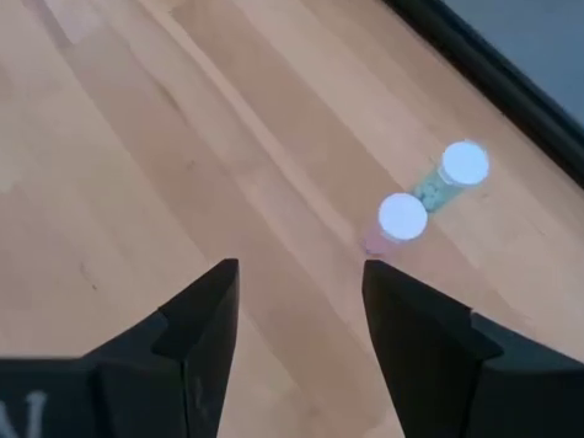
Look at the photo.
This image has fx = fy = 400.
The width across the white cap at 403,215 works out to 26 millimetres.
